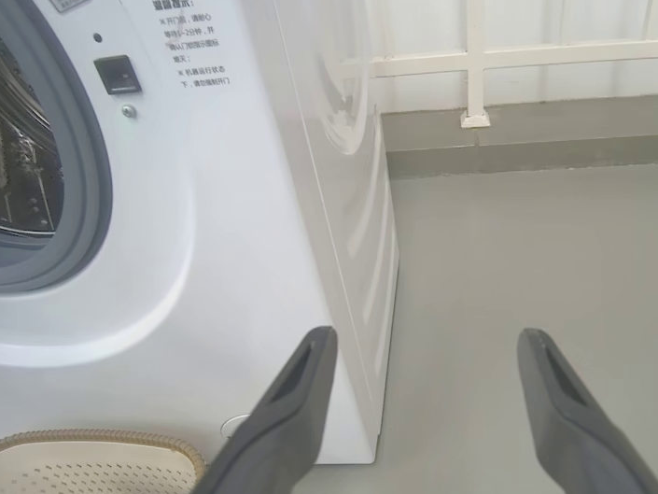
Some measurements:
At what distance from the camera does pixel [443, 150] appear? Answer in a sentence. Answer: The distance between the lens and pixel [443, 150] is 109.5 cm.
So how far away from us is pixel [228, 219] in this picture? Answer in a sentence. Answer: Pixel [228, 219] sits 34.6 cm from the camera.
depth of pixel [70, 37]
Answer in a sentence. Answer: The distance from the camera to pixel [70, 37] is 31.8 cm.
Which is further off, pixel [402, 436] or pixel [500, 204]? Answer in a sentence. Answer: Seen from the camera, of pixel [402, 436] and pixel [500, 204] the further one is pixel [500, 204].
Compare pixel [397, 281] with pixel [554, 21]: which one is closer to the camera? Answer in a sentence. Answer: Of pixel [397, 281] and pixel [554, 21], the shallower in depth is pixel [397, 281].
